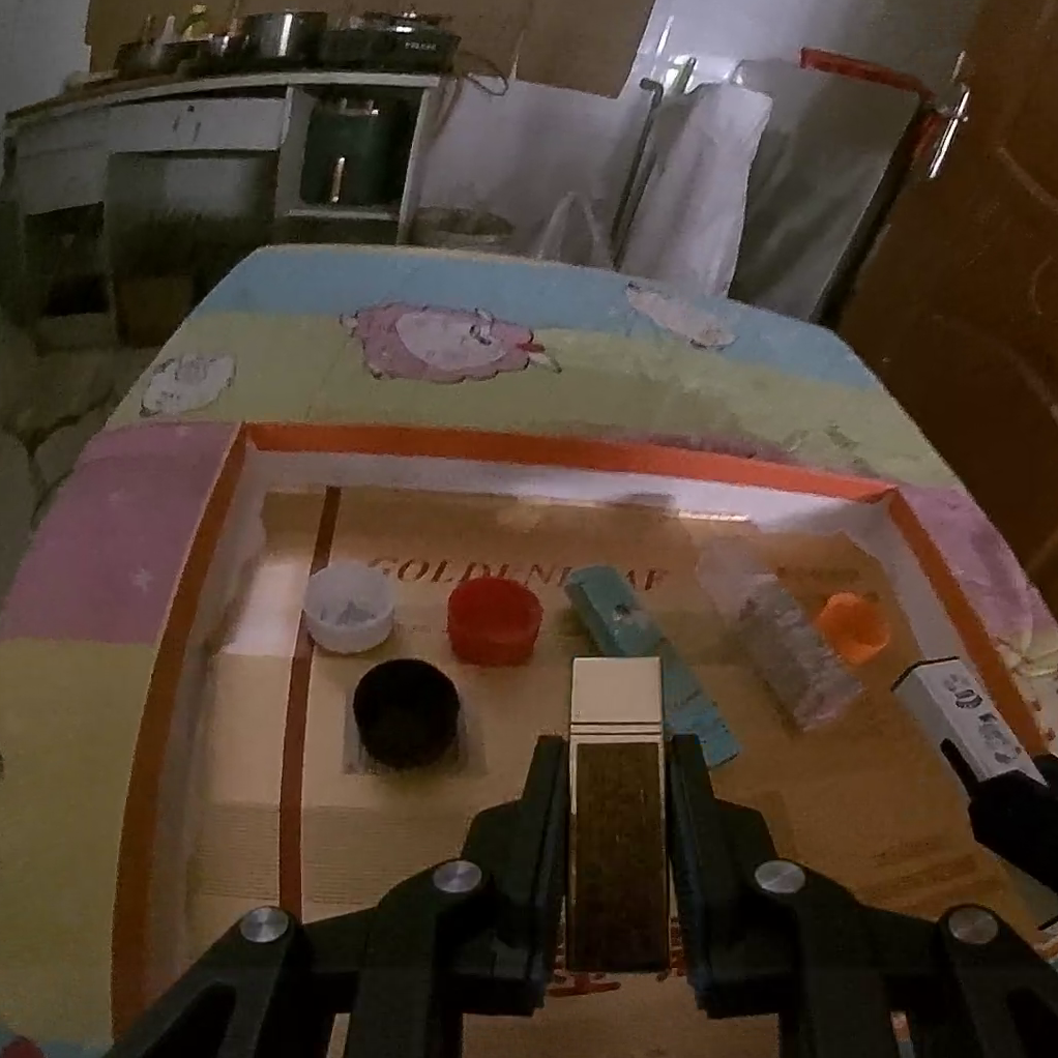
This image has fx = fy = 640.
Would shoving the orange cap at [854, 628] leftward bring it closer to the middle of the picture?
yes
If the robot kept only the right half of the image, would the white cap at [350, 608] still be visible?
no
If someone meant to list the orange cap at [854, 628] and the red cap at [495, 620] from right to left but mistakenly went left to right, which would they name first, the orange cap at [854, 628] or the red cap at [495, 620]?
the red cap
